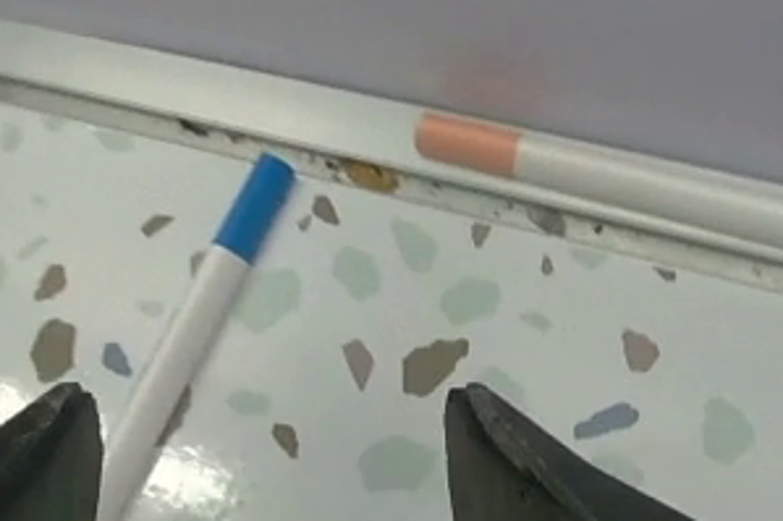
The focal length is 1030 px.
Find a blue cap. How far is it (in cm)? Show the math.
Location: (265, 189)
Endpoints: (231, 253), (281, 161)
Apparent span = √((281 − 231)² + (253 − 161)²) = 105 px
Actual span ≈ 3.0 cm
Depth = focal length × actual span / apparent span = 1030 × 3.0 / 105 = 29.4 cm
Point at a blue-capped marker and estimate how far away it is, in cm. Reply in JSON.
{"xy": [195, 325], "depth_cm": 29.4}
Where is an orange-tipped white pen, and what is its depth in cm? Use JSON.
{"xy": [718, 202], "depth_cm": 26.9}
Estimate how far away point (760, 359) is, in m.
0.253
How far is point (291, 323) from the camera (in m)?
0.288
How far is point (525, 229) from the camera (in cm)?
27.8
